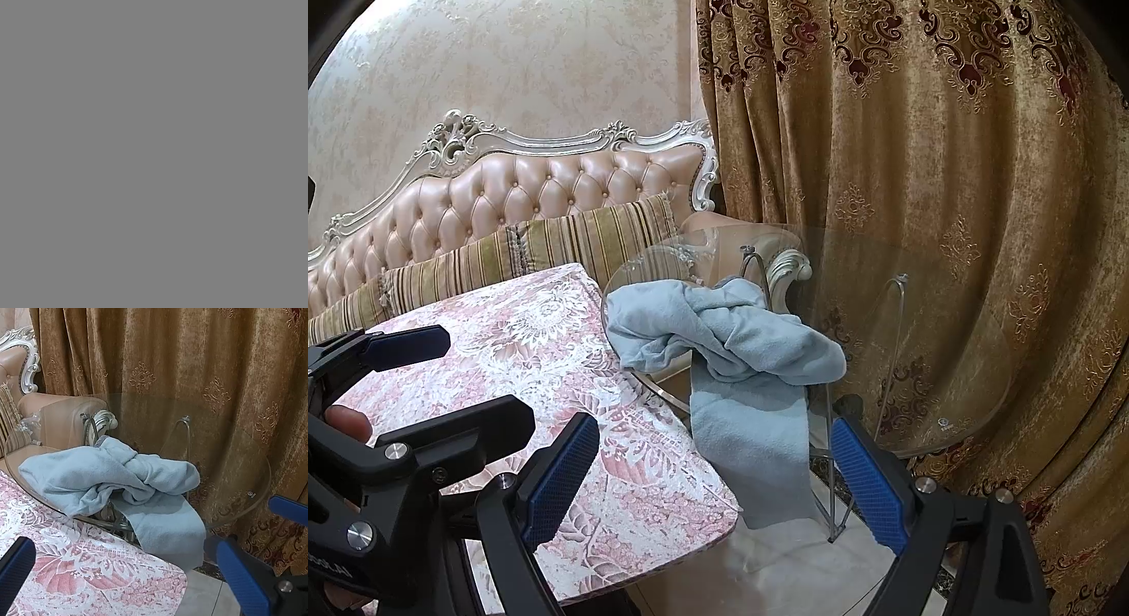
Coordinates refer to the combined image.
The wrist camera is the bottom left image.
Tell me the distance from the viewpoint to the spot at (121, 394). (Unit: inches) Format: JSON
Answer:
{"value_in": 39}
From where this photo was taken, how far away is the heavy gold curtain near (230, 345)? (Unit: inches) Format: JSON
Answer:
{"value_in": 27}
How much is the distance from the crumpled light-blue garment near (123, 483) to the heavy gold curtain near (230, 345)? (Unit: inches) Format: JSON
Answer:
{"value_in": 27}
